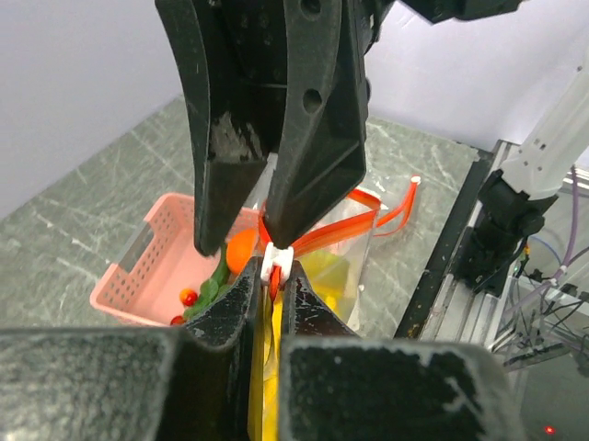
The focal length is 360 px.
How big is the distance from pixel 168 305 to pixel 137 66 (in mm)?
541

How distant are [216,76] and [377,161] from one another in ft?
2.017

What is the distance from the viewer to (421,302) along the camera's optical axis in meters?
0.544

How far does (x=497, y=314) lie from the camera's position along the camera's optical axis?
518 millimetres

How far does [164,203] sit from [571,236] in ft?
2.155

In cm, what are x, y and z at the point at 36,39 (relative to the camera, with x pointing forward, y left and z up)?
(58.9, 42.5, 30.5)

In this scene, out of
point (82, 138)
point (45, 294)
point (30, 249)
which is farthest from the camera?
point (82, 138)

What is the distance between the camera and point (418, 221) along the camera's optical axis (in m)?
0.633

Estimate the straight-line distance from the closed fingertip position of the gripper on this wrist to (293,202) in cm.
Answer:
2.9

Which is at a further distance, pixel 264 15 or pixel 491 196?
pixel 491 196

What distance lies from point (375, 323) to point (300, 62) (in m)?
0.098

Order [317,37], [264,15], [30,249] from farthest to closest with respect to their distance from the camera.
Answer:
1. [30,249]
2. [264,15]
3. [317,37]

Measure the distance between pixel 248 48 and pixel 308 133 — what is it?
2.26 inches

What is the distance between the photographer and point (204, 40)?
152 mm

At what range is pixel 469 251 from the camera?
1.874ft

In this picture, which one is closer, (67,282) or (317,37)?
(317,37)

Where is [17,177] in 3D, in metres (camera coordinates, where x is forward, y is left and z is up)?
(0.657, 0.510, 0.083)

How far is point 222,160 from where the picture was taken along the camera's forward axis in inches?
6.91

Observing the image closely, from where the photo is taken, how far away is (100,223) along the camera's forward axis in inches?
25.58

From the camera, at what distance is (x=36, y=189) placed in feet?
2.290

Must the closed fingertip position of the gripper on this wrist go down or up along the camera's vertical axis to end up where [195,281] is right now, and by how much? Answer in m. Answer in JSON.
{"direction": "down", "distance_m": 0.074}

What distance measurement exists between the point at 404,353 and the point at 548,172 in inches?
19.64

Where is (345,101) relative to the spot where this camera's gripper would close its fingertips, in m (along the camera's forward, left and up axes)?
(0.006, -0.021, 0.071)

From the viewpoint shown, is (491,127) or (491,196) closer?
(491,196)

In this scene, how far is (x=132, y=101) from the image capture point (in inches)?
31.70

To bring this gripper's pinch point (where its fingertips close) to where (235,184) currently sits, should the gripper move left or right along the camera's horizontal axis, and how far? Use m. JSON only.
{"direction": "left", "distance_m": 0.032}

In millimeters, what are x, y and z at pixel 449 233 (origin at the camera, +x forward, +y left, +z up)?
(621, -270, -19)
